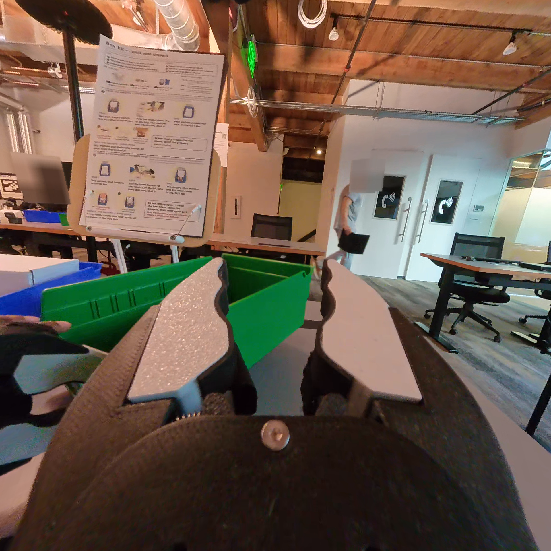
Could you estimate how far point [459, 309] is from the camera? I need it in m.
2.463m
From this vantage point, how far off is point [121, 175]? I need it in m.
0.526m
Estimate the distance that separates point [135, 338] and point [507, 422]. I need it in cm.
43.4cm
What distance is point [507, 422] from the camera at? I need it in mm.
292mm
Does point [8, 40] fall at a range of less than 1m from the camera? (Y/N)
N
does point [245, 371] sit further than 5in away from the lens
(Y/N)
Y
